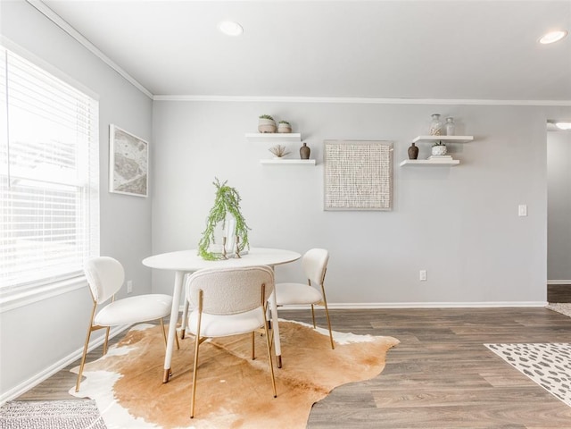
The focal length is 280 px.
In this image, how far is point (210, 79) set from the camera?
9.17 ft

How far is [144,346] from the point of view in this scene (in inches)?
89.7

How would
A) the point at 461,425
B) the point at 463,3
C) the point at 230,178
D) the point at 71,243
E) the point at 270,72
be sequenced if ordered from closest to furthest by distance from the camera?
1. the point at 461,425
2. the point at 463,3
3. the point at 71,243
4. the point at 270,72
5. the point at 230,178

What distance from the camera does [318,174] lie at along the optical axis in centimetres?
323

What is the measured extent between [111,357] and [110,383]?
1.23 feet

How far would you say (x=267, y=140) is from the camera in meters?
3.19

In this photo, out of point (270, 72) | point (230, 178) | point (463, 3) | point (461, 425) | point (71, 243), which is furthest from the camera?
point (230, 178)

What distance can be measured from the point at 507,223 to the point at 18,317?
454cm

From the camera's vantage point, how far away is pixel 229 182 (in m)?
3.22

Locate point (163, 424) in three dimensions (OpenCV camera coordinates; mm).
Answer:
(-627, 1077, 1438)

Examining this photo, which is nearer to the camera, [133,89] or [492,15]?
[492,15]

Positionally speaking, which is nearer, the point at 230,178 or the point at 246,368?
the point at 246,368

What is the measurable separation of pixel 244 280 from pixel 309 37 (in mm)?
1843

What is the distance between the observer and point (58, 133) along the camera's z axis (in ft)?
6.61

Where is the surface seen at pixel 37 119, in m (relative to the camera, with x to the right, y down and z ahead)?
(-1.63, -0.62, 1.83)

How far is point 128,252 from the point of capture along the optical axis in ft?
9.05

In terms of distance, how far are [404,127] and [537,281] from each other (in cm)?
241

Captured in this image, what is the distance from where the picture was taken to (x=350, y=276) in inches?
127

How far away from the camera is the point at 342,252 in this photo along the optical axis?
324 centimetres

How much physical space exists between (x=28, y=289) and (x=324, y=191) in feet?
8.64

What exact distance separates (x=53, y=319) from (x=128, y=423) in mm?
987

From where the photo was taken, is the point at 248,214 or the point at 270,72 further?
the point at 248,214

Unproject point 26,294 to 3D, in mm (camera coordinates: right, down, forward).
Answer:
(-1605, 495, 1730)
